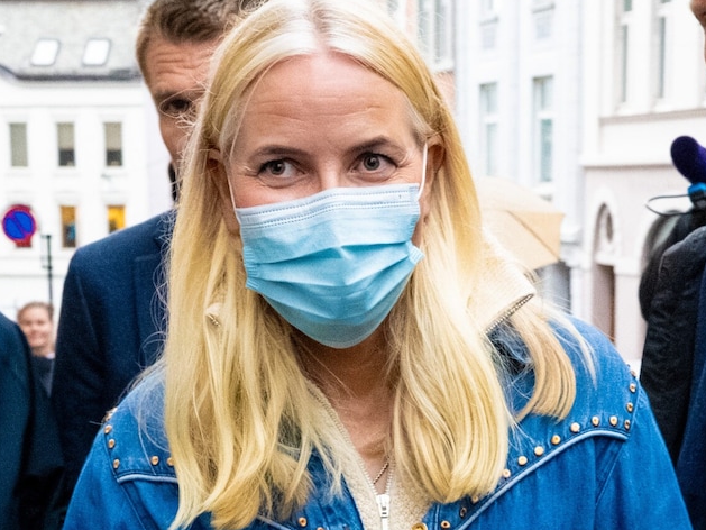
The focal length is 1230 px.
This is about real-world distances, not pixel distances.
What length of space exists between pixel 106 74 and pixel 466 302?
36.8 m

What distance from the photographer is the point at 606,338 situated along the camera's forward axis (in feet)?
6.09

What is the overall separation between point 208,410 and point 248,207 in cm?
31

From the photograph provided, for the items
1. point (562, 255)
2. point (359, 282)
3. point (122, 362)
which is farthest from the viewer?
point (562, 255)

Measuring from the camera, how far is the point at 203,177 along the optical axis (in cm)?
189

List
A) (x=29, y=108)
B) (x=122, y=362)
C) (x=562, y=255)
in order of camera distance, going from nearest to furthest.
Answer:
(x=122, y=362)
(x=562, y=255)
(x=29, y=108)

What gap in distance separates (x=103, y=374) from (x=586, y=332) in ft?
4.13

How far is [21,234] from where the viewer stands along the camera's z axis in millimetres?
16947

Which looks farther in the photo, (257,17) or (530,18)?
(530,18)

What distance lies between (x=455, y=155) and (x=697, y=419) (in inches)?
28.1

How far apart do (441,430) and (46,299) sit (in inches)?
1367

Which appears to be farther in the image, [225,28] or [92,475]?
[225,28]

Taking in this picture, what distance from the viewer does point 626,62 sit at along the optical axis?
15247 millimetres

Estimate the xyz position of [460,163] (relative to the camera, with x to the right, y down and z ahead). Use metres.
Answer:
(0.16, -0.16, 1.89)

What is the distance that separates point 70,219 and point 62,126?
111 inches

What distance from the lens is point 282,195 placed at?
174 centimetres

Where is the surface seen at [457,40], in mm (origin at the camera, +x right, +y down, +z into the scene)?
(1627, -3493, 19318)

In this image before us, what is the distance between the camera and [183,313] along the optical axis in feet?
6.16

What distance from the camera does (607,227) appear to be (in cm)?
1577

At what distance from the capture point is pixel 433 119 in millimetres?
1816

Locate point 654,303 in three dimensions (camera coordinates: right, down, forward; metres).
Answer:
(0.58, 0.07, 2.38)

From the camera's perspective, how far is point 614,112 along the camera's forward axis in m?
15.3
